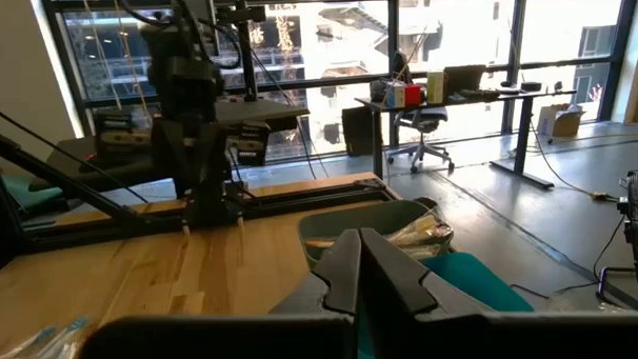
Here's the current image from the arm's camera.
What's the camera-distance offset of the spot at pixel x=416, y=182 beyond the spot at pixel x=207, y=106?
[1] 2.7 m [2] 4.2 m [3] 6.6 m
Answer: 1
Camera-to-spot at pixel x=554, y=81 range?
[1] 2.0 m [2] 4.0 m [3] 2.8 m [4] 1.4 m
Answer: 2
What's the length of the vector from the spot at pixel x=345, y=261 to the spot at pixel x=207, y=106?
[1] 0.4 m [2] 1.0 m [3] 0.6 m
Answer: 1
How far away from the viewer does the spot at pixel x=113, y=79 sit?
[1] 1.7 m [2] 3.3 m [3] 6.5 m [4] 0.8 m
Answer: 2
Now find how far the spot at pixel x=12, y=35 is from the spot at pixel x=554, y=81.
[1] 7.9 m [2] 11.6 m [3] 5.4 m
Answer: 3
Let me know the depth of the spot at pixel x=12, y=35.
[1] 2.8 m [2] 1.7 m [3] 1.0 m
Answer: 1
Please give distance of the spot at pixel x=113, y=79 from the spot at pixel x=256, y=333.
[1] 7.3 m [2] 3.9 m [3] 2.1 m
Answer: 2
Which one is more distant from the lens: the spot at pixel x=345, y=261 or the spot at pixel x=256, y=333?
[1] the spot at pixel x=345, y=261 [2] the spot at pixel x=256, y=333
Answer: 1
